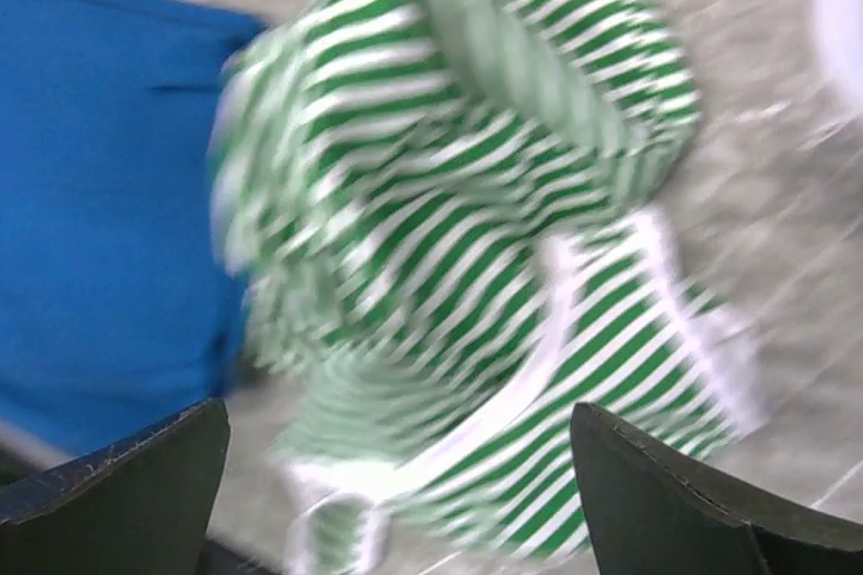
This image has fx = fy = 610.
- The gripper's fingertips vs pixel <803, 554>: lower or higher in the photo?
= higher
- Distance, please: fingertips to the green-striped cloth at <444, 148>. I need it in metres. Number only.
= 0.107
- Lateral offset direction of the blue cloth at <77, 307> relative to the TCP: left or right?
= left
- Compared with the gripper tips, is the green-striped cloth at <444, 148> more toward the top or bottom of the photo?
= top
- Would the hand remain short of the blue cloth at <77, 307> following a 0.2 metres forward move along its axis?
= no
